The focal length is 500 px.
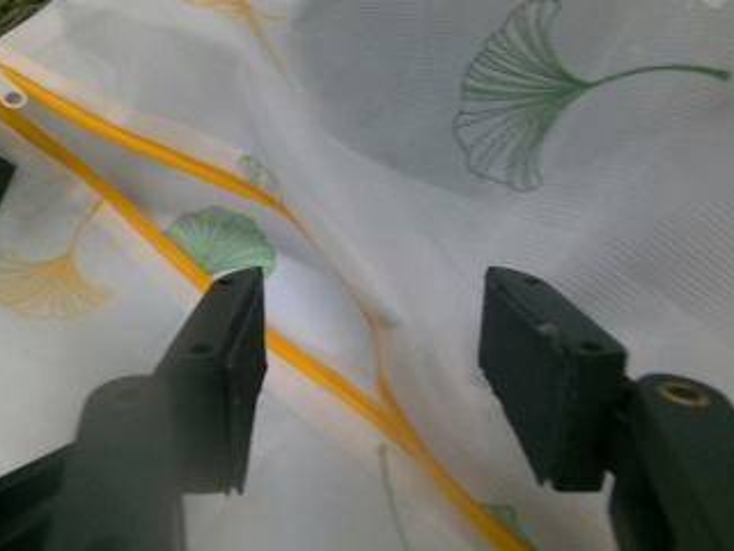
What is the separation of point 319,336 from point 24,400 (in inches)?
4.49

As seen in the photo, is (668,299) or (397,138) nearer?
(668,299)

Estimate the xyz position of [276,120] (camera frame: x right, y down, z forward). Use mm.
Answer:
(-34, -58, 183)

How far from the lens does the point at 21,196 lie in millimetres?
198

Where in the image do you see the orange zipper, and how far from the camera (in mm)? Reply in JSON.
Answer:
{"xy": [186, 265], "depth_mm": 187}

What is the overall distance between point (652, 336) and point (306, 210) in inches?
4.43

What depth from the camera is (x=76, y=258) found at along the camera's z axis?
197 millimetres

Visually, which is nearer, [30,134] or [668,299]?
[668,299]

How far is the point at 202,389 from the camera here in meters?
0.07

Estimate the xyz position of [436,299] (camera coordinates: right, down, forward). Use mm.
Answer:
(20, 7, 148)

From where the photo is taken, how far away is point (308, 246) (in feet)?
0.59

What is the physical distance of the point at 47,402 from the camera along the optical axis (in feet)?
0.56

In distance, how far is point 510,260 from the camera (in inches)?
6.27

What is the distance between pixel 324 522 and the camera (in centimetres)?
13.6

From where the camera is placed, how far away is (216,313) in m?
0.09

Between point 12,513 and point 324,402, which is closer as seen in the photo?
point 12,513

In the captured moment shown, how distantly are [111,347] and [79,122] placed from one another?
9.0 centimetres

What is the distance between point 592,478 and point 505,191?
0.11 meters
